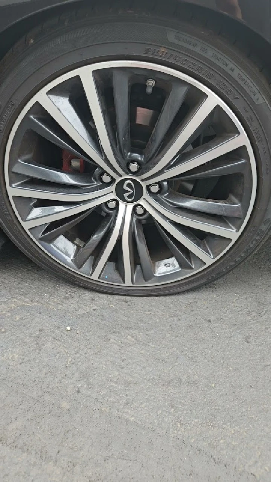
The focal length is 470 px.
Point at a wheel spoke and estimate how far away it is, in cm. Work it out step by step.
Pixel: (99, 118)
Edge pixels: (84, 70), (117, 172)
Size in the image = sqrt((117 - 84)^2 + (172 - 70)^2) = 107 px
Real size ≈ 20.4 cm
Depth = focal length * real size / size in the image = 470 * 20.4 / 107 = 89.6 cm
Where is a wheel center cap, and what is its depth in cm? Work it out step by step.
Pixel: (129, 190)
Edge pixels: (116, 186), (142, 194)
Size in the image = sqrt((142 - 116)^2 + (194 - 186)^2) = 27 px
Real size ≈ 5.9 cm
Depth = focal length * real size / size in the image = 470 * 5.9 / 27 = 102.7 cm
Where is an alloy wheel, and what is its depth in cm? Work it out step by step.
Pixel: (130, 172)
Edge pixels: (6, 145), (253, 201)
Size in the image = sqrt((253 - 6)^2 + (201 - 145)^2) = 253 px
Real size ≈ 53.1 cm
Depth = focal length * real size / size in the image = 470 * 53.1 / 253 = 98.6 cm
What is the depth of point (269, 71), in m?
0.880
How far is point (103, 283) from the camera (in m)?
1.107
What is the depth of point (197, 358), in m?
0.972
